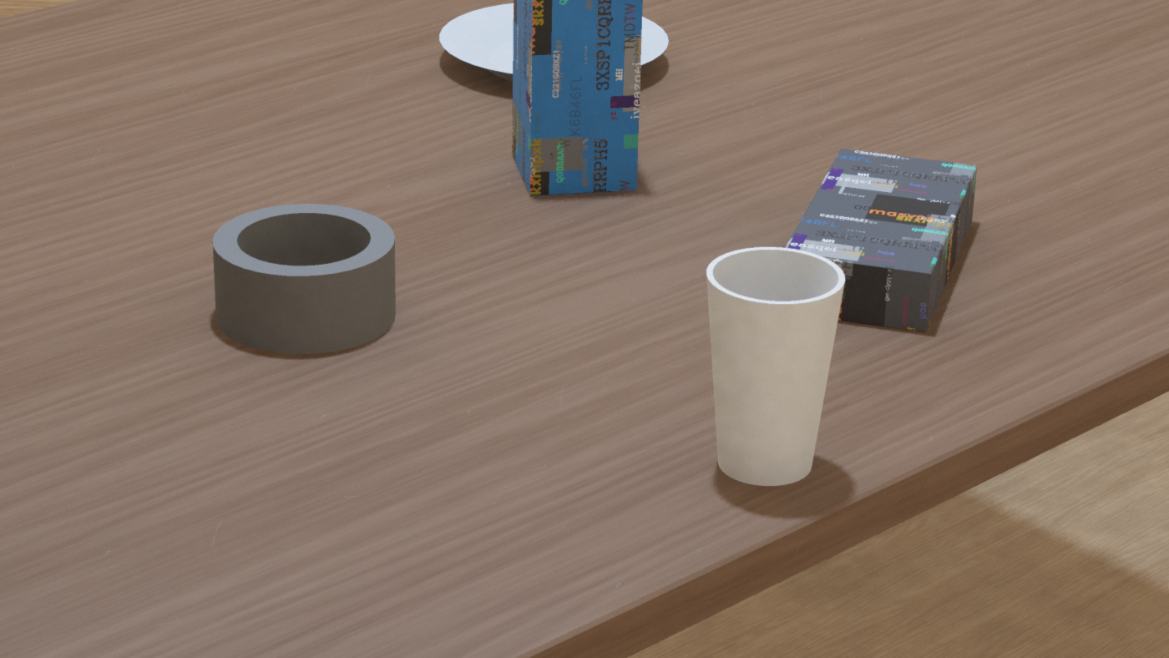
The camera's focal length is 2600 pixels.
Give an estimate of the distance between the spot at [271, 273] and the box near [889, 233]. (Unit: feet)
1.2 feet
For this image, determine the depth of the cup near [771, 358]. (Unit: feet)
4.2 feet
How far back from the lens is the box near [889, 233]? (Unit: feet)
5.0 feet
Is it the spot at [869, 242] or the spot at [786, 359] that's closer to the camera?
the spot at [786, 359]
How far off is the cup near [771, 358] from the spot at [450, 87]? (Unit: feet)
2.0 feet
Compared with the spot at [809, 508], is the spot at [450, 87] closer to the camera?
nope
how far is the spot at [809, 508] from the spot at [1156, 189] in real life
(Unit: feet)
1.7 feet
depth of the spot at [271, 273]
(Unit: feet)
4.7 feet
